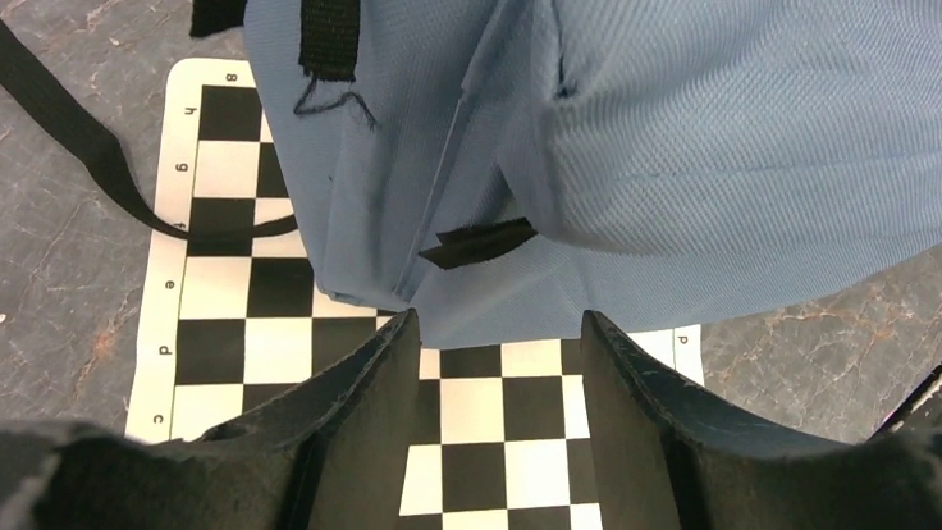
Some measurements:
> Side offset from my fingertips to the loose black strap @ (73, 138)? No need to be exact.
From here, 10in to the left.
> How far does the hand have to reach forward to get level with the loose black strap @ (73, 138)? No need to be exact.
7in forward.
